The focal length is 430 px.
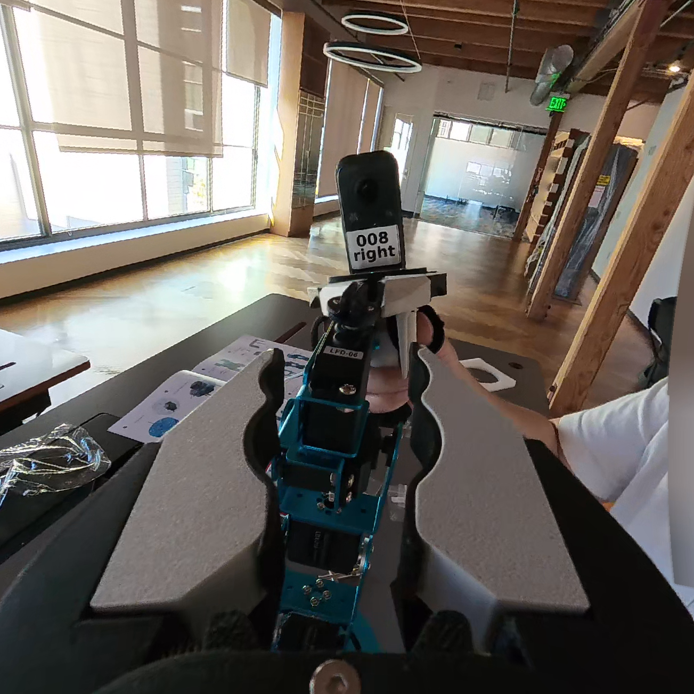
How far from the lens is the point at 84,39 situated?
3827 millimetres

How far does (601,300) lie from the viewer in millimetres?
2700

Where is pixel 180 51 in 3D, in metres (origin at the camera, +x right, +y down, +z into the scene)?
(-1.698, -2.978, 4.777)

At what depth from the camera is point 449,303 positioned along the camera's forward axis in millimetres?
5006

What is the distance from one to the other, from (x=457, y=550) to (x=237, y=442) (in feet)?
0.16

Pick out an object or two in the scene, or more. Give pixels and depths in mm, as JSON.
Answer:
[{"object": "white sleeve", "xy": [612, 442], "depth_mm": 420}, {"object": "dark table", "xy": [78, 405], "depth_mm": 655}]

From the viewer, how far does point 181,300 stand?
395.9 cm

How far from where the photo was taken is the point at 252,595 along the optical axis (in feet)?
0.23

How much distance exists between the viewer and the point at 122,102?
14.052ft

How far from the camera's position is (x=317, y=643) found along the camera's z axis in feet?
0.94

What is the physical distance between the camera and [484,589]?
0.06 meters

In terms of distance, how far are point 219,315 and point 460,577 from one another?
12.756ft

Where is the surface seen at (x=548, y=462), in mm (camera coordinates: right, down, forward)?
(41, 24, 85)

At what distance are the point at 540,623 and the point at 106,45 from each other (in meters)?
5.18

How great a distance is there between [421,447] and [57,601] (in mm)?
76
